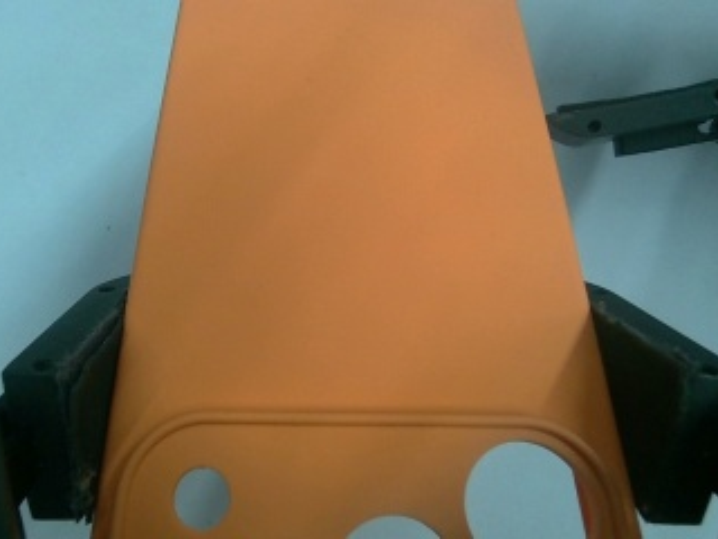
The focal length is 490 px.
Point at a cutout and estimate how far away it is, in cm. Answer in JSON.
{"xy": [519, 488], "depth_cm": 15.3}
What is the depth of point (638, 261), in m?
0.187
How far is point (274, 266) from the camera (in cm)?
8.2
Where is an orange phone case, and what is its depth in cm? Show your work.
Position in the image: (357, 342)
Opposite edges: (135, 269), (580, 269)
Apparent size = 580 - 135 = 445 px
Real size: about 7.6 cm
Distance = focal length * real size / apparent size = 490 * 7.6 / 445 = 8.4 cm
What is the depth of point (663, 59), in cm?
22.9
